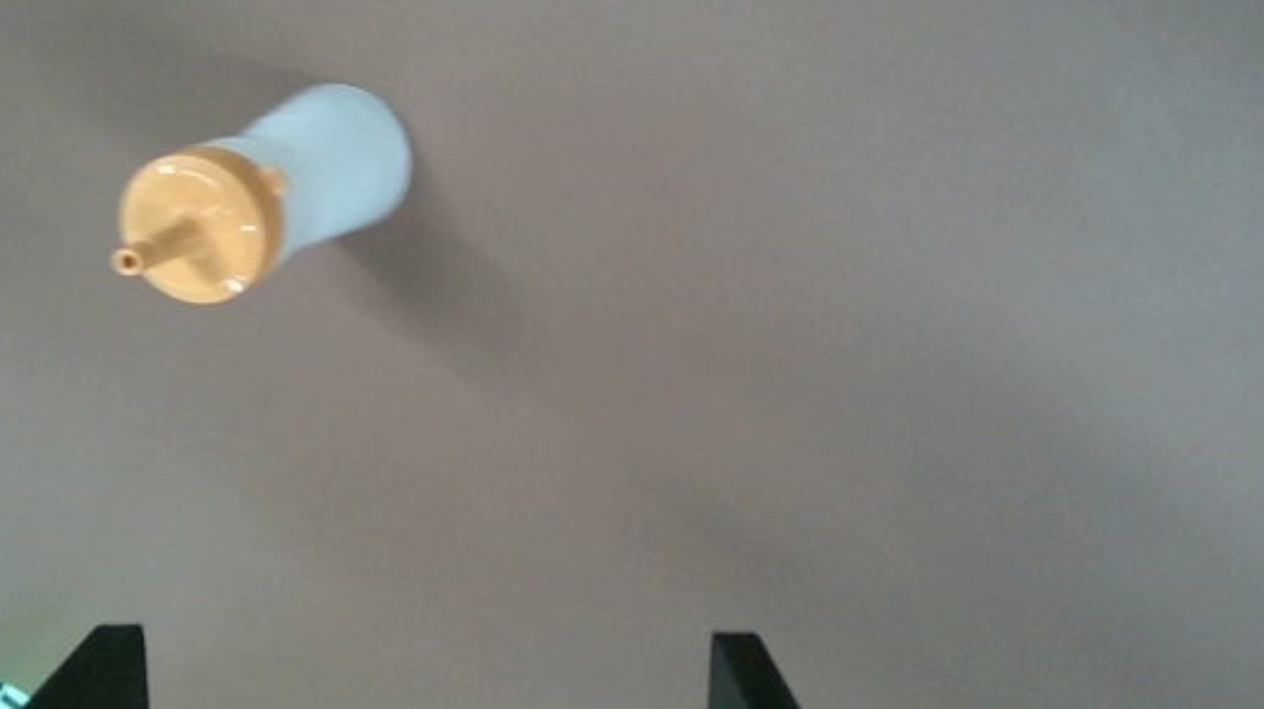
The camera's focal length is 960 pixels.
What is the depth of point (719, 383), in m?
0.472
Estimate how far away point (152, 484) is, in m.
0.564
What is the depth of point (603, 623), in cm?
52.7
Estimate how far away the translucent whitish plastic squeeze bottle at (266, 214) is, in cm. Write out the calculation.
True size ≈ 4.7 cm
Opposite edges: (232, 138), (286, 257)
Apparent size = √((286 − 232)² + (257 − 138)²) = 131 px
Distance from the camera = focal length × true size / apparent size = 960 × 4.7 / 131 = 34.4 cm
